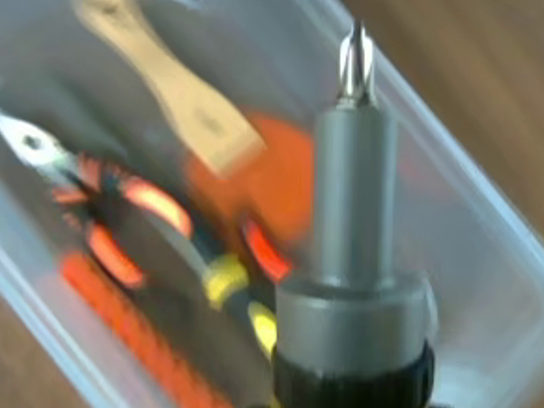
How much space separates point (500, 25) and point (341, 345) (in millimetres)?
399

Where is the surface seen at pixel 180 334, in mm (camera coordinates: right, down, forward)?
(-49, 71, 339)

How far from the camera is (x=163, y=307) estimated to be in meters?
0.342

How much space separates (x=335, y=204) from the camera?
0.246 feet

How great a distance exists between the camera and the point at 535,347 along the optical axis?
36.0 centimetres

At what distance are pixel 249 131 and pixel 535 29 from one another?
0.746ft

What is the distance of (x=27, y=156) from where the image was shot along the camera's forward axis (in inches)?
13.73

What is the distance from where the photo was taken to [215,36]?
38.5 cm

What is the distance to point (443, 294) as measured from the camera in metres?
0.361

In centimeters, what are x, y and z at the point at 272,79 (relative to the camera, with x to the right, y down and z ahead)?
(0.1, -7.7, 38.2)

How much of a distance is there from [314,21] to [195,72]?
8.6 centimetres

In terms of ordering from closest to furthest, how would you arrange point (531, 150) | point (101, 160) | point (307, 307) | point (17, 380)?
point (307, 307) < point (17, 380) < point (101, 160) < point (531, 150)

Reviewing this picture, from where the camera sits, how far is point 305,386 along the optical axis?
0.078m

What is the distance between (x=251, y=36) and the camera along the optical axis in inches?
15.28

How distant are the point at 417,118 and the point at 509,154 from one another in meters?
0.067

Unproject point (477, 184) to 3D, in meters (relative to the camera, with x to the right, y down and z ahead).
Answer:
(0.134, -0.013, 0.382)

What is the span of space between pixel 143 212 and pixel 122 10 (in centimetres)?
12.4

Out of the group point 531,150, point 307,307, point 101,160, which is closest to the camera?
point 307,307

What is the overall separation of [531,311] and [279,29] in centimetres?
24.1

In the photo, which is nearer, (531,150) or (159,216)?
(159,216)

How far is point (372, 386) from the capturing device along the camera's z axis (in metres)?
0.075

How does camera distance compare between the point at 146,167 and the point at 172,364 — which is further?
the point at 146,167
